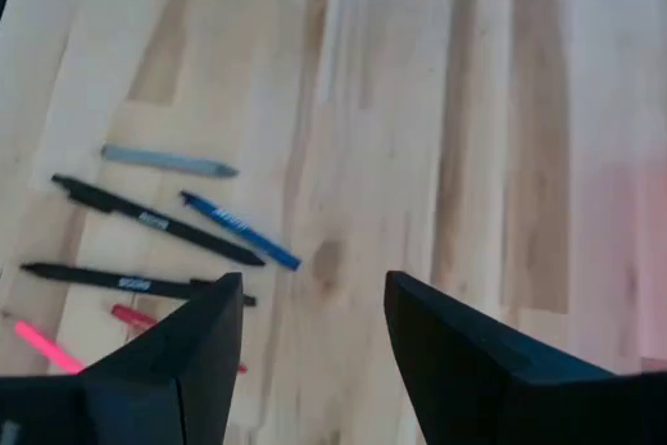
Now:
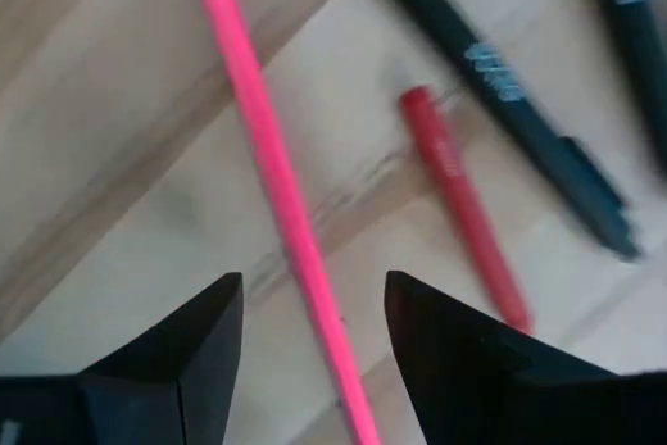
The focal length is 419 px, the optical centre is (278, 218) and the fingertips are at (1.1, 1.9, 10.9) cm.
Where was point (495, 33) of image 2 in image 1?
[131, 268]
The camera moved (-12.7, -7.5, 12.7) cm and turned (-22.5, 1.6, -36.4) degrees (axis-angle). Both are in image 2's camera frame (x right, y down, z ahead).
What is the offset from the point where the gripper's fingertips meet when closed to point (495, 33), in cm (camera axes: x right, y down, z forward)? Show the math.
Match in image 1: (131, 268)
Lens distortion: small
Corrected for the turn = (131, 268) rotated by (22.5, -1.6, 36.4) degrees = (160, -1)
Shift in x = 160 - 495 = -335 px
Pixels from centre = 160 - 278 = -118 px
Depth = (focal length * move right - pixels from centre * move ahead) / shift = (419 * (-12.7) - (-118) * 12.7) / (-335) = (-5321.3 - (-1498.6)) / (-335) = -3822.7 / (-335) = 11.4 cm
Right of the camera = (x - centre x) * depth / focal length = (495 - 278) * 11.4 / 419 = 5.9 cm
Down from the camera = (y - centre y) * depth / focal length = (33 - 218) * 11.4 / 419 = -5.0 cm
From the fingertips = (right, down, depth) - fingertips = (5.9, -5.0, 11.4) - (1.1, 1.9, 10.9) = (4.8, -6.9, 0.5) cm
Between the fingers? no
